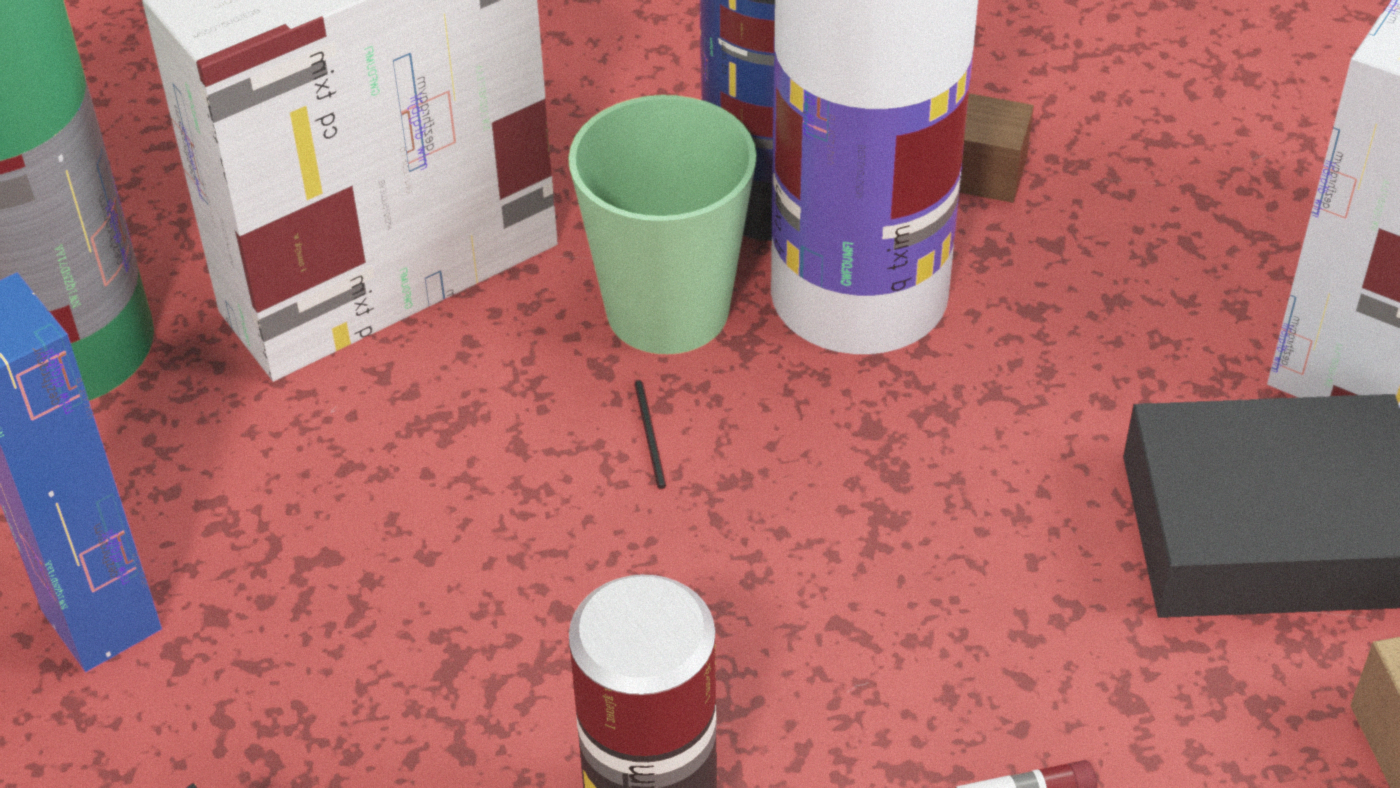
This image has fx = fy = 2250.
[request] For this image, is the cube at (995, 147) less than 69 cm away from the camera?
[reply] no
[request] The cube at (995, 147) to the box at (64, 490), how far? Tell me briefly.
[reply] Straight line: 49.5 cm.
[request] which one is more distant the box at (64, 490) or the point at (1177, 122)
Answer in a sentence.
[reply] The point at (1177, 122) lies farther out.
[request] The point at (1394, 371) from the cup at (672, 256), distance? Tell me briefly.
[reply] roughly 33.1 cm
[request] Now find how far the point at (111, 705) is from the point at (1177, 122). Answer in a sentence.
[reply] That's roughly 62.3 cm.
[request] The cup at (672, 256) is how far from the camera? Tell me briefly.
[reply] Approximately 102.6 cm.
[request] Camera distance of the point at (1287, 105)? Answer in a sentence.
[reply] The camera is 120.4 cm from the point at (1287, 105).
